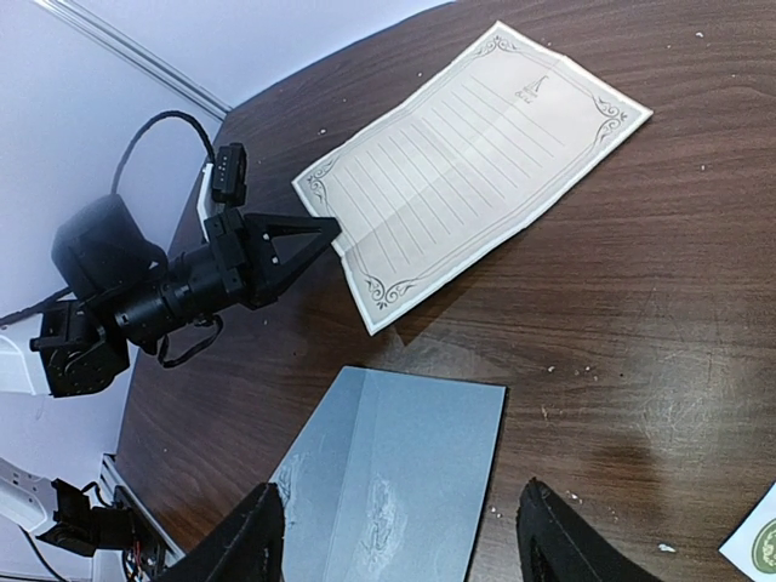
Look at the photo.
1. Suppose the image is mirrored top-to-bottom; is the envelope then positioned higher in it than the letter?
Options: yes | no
yes
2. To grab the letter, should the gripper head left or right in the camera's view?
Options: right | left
right
